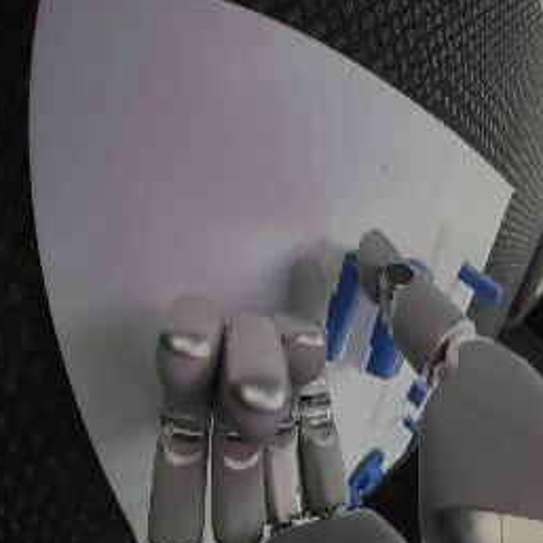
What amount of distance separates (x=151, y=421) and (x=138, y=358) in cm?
2.8

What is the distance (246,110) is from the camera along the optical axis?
9.4cm

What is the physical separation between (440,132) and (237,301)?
0.139m

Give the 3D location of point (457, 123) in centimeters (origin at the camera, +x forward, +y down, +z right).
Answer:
(15.5, -8.6, 11.5)

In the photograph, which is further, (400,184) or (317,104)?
(400,184)

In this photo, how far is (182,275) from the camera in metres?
0.103

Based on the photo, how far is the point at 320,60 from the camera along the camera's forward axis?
99 mm

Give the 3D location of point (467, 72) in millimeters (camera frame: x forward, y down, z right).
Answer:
(141, -111, 115)

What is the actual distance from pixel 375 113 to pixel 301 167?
4.3cm

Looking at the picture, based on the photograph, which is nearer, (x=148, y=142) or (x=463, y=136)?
(x=148, y=142)

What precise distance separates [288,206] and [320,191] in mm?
16

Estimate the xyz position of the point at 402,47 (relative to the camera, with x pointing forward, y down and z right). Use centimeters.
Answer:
(11.5, -9.0, 5.5)

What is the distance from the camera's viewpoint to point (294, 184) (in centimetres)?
11.3

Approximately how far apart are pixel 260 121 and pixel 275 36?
24mm

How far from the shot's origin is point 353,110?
4.47 inches

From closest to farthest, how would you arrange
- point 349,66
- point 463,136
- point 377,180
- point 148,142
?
point 148,142 → point 349,66 → point 377,180 → point 463,136

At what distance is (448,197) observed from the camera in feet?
0.571

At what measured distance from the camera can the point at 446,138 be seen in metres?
0.150

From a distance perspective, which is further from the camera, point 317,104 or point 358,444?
point 358,444

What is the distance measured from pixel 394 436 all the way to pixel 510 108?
1.089ft

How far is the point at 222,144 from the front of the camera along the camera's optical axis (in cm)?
9.4

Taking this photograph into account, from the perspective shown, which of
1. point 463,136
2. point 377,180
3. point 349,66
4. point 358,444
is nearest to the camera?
point 349,66

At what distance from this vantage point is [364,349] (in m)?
0.187
